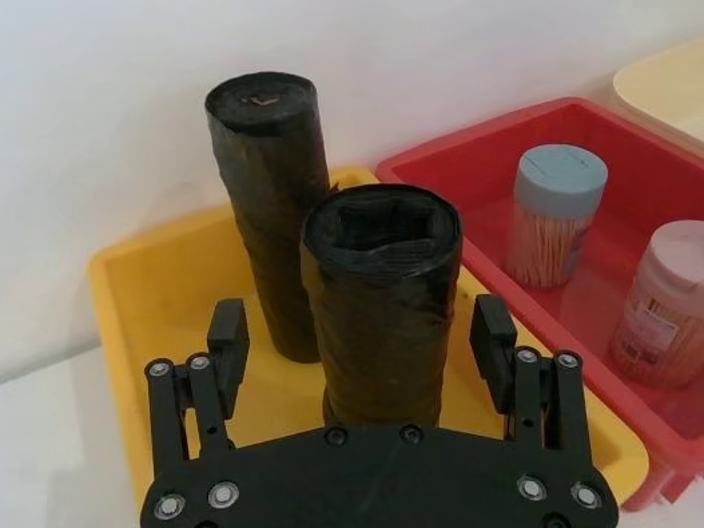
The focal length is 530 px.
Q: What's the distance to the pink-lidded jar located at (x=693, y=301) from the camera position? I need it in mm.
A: 246 mm
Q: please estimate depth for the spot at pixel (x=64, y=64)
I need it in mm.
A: 231 mm
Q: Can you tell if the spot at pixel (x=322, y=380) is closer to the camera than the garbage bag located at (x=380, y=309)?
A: No
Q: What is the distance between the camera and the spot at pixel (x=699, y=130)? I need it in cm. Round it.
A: 50 cm
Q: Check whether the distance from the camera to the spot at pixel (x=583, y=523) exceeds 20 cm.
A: No
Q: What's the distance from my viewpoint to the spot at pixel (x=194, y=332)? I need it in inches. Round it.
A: 13 in
